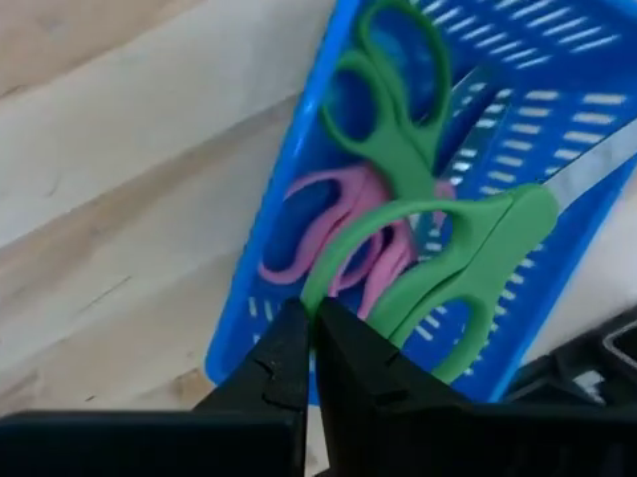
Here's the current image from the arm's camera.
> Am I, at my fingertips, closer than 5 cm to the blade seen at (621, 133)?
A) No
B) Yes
A
